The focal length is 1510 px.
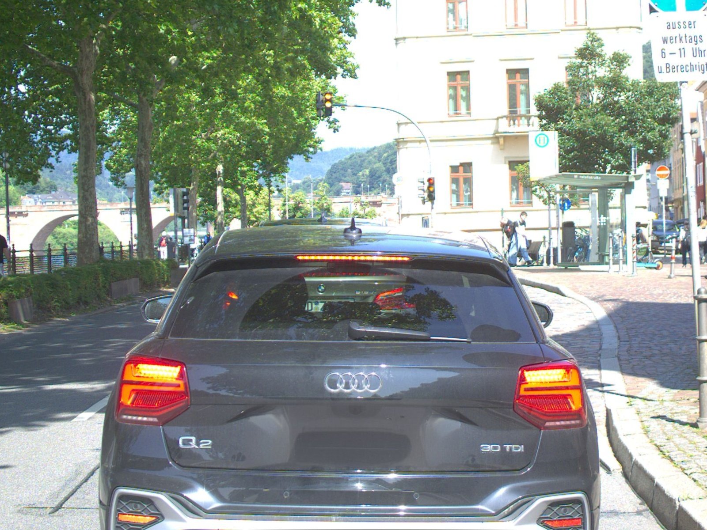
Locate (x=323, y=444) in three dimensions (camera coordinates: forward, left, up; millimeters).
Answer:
(5103, 101, -602)

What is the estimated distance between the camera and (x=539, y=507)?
197 inches

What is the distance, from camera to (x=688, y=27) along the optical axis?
10932 millimetres

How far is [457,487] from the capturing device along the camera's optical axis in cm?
492

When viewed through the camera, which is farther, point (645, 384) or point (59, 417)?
point (645, 384)

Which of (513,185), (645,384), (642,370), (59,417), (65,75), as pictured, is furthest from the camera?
(513,185)

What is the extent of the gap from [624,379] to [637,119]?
30.1 m

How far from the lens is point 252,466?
4979 millimetres

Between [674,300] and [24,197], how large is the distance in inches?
924

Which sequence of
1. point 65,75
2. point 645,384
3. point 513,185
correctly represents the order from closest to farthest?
point 645,384, point 65,75, point 513,185

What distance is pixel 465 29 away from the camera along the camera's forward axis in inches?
2710

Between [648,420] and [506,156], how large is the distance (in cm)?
5871

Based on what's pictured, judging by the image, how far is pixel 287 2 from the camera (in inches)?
1385

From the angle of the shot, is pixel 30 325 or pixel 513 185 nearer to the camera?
pixel 30 325

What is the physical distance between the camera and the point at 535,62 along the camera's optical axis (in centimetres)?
6825

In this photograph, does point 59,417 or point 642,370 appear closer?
point 59,417

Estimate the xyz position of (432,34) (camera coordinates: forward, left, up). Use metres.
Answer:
(68.90, -3.60, 10.45)

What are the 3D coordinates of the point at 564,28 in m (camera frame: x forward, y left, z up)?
(68.00, -9.52, 10.57)

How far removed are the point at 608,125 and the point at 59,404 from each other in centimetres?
3122

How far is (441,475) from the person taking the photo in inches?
193

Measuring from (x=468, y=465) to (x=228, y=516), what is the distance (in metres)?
0.80

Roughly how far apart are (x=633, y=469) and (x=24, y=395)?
7026mm

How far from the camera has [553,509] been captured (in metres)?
4.91
